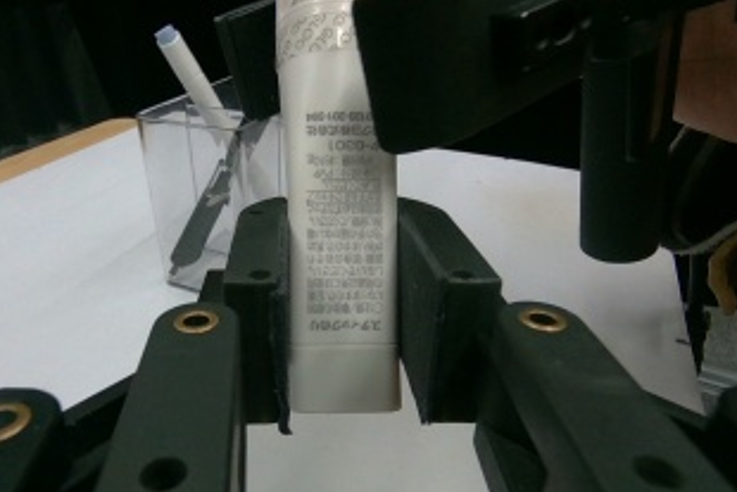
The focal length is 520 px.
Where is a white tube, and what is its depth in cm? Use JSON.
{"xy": [341, 172], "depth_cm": 8.6}
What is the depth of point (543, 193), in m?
0.41
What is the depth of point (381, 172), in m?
0.09
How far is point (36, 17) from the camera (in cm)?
214.6
